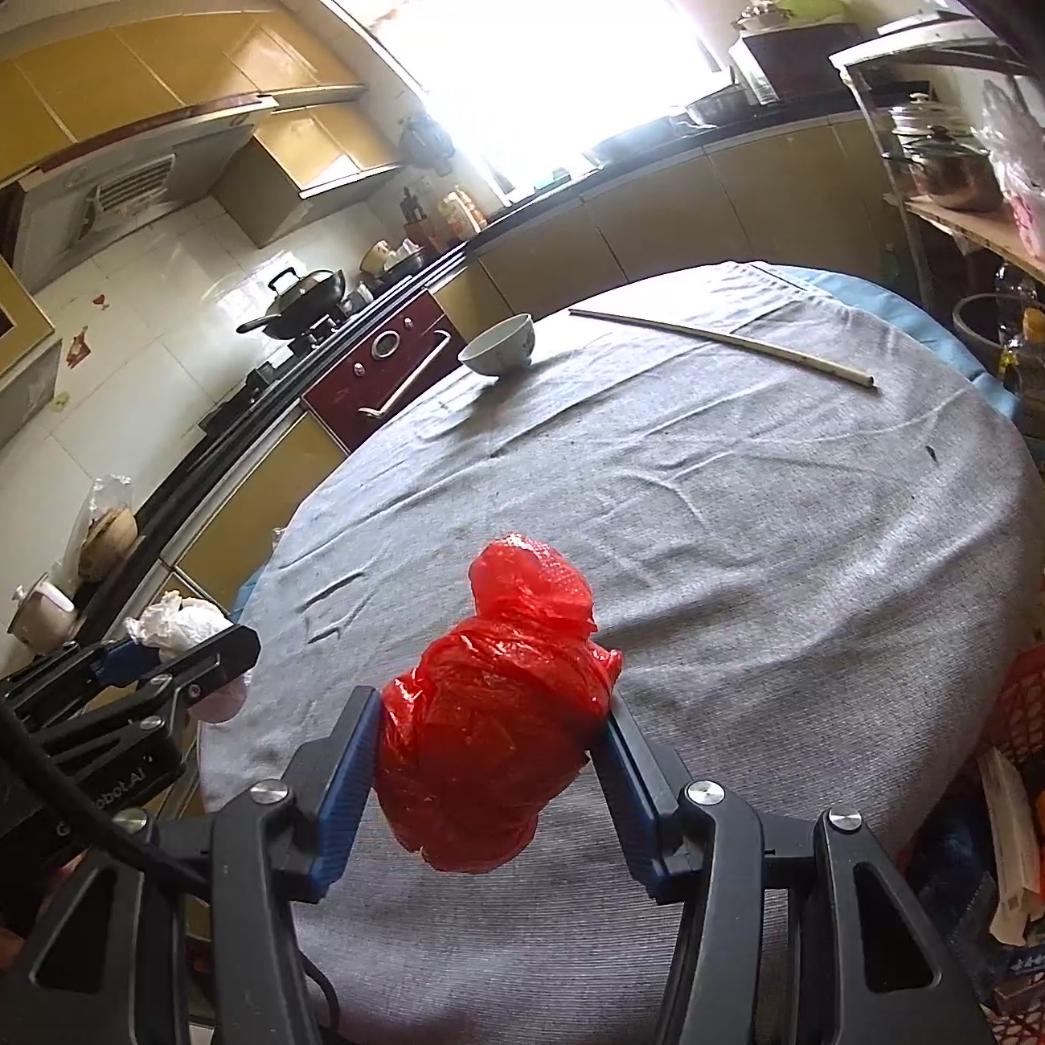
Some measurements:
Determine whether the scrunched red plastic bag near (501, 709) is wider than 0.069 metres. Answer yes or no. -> No
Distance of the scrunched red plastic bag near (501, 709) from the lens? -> I'd estimate 10.3 centimetres.
